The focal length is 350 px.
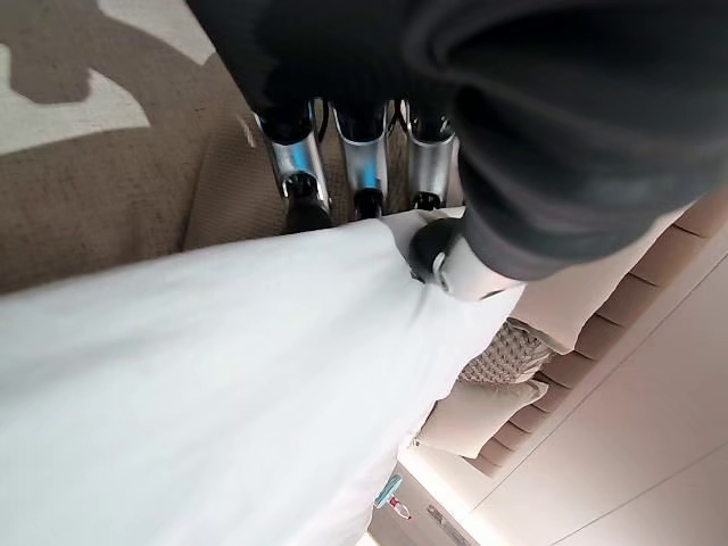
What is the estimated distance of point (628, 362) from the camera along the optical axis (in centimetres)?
106.5

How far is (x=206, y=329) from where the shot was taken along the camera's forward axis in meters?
0.11

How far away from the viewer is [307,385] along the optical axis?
0.13 meters

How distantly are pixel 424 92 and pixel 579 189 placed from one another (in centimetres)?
4.9

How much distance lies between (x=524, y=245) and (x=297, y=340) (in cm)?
8.1

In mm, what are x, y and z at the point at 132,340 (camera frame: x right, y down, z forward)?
(-68, 13, 101)

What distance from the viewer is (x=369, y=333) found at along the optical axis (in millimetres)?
142

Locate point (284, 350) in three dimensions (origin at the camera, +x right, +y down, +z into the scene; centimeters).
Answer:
(-3.1, 2.0, 12.5)

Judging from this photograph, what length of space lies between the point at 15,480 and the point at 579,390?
4.442ft

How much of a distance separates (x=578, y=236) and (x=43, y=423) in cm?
14.1

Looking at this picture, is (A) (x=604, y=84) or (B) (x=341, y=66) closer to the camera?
(A) (x=604, y=84)

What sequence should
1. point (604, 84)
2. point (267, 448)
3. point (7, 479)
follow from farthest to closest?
point (267, 448)
point (7, 479)
point (604, 84)

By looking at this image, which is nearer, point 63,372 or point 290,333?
point 63,372

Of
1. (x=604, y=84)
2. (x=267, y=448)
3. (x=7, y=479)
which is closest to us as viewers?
(x=604, y=84)

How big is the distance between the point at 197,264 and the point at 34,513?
7.4 cm

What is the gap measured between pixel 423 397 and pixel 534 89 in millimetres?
129

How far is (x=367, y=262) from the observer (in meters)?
0.14

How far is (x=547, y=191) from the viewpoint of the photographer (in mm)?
77

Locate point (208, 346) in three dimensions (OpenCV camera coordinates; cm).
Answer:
(-5.1, 1.6, 11.1)

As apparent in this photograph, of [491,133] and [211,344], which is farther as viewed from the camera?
[211,344]

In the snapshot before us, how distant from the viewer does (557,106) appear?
0.06 metres

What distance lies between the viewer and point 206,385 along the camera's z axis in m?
0.11

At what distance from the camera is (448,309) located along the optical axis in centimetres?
15.7
